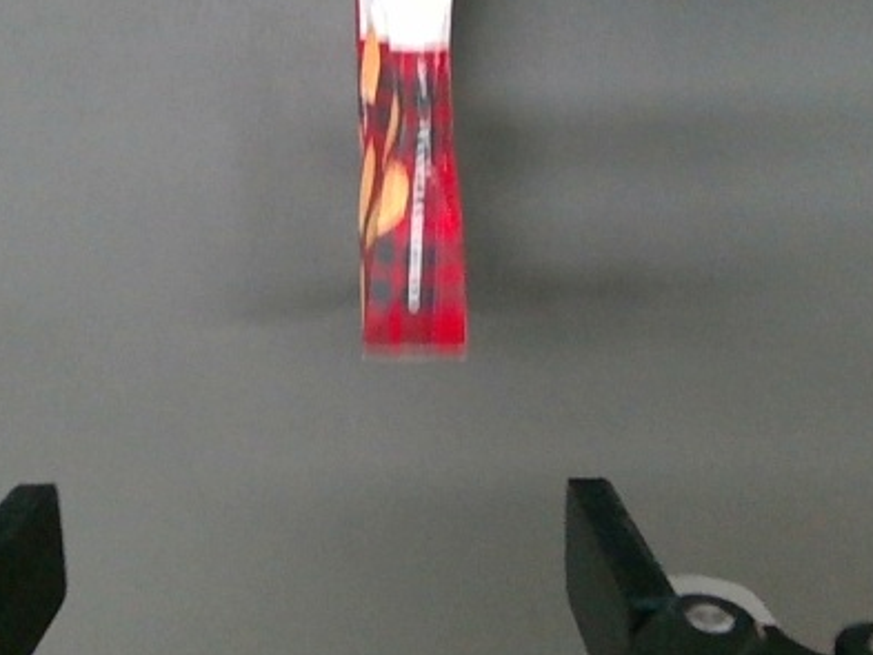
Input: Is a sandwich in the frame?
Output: no
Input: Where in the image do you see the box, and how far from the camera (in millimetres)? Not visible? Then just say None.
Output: column 407, row 58, 319 mm
